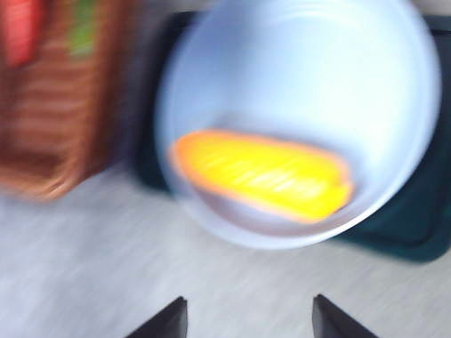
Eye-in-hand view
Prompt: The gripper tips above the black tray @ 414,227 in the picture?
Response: No.

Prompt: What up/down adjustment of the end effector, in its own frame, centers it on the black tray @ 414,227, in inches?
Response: It's 1.2in down.

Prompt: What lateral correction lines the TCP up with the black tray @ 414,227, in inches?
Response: Something like 4.2in to the right.

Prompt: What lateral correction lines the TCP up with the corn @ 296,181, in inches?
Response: Something like 1.2in to the right.

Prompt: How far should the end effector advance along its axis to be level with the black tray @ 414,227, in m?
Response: Approximately 0.136m.

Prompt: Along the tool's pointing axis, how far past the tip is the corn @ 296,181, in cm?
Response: It's 13.9cm.

